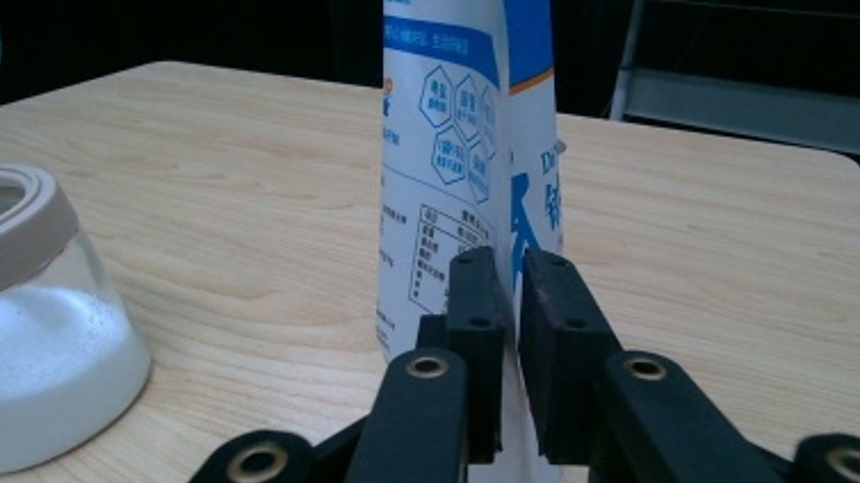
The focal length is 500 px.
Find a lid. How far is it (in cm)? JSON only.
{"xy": [28, 213], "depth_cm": 16.0}
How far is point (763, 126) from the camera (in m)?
1.39
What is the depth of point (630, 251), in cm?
29.9
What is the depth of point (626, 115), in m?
1.56
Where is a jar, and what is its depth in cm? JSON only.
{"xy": [67, 349], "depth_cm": 17.9}
